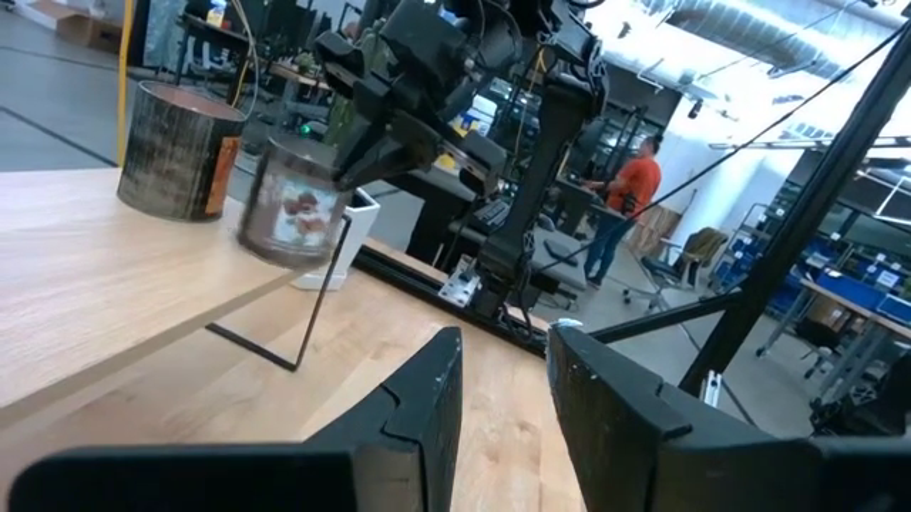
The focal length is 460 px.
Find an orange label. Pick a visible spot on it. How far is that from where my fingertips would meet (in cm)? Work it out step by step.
Where the fingertips would meet: pixel (501, 341), depth ≈ 11.0 cm
Orange label: pixel (229, 150), depth ≈ 36.5 cm
Forward = object depth - fingertip depth = 36.5 - 11.0 = 25.5 cm
Right of the fingertips ≈ -19.3 cm
Down from the fingertips ≈ -10.7 cm
Distance = sqrt(forward^2 + right^2 + down^2) = sqrt(25.5^2 + (-19.3)^2 + (-10.7)^2) = 33.7 cm
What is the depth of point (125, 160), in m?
0.348
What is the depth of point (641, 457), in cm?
6.3
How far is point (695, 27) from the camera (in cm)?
432.5
